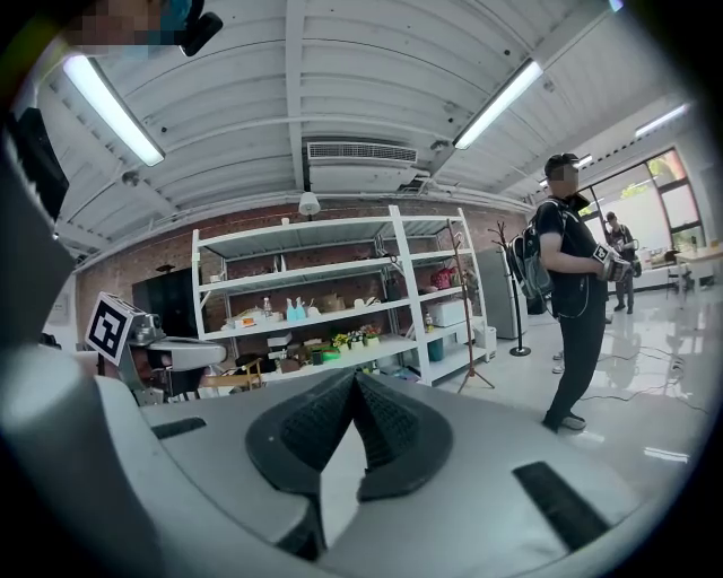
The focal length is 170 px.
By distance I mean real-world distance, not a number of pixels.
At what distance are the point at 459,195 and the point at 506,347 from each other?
2534 millimetres

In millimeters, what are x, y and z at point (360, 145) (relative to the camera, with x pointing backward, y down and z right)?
(-1478, -1495, 44)

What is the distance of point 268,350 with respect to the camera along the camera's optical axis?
73.30 inches

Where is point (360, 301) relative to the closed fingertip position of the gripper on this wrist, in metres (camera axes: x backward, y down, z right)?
(-1.506, 0.079, 0.046)

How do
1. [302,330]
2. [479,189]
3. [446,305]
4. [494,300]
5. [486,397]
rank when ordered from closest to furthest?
[486,397] < [446,305] < [302,330] < [494,300] < [479,189]

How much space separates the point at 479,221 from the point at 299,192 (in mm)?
3325

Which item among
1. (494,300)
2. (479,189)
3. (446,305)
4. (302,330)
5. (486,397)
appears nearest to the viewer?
(486,397)

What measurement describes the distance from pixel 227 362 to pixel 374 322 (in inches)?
75.96

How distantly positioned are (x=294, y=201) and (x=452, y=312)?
240.0 cm

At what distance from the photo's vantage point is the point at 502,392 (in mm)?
1158

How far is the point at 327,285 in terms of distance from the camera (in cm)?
209.2

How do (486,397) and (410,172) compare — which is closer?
(486,397)

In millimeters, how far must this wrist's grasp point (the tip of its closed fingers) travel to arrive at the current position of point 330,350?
1607

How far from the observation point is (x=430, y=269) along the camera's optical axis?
95.64 inches

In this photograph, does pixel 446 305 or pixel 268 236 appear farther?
pixel 446 305

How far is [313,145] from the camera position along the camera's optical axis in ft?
4.478

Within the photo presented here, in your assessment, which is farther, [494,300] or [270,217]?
[494,300]

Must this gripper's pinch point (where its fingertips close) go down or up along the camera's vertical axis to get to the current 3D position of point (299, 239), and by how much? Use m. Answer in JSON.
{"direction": "up", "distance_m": 0.588}

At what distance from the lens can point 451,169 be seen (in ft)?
7.515

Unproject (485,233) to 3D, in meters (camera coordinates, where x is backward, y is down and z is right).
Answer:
(-2.882, -1.109, 2.583)

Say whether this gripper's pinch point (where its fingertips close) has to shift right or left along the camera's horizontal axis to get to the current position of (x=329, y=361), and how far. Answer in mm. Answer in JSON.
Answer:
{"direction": "left", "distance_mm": 238}

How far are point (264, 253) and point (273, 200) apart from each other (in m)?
0.723

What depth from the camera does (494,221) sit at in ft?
9.849

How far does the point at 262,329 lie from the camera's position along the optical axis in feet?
4.232

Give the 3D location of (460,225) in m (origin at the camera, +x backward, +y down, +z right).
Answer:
(-2.694, -1.131, 1.857)

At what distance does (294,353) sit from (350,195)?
201.6 centimetres

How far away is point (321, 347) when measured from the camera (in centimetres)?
172.3
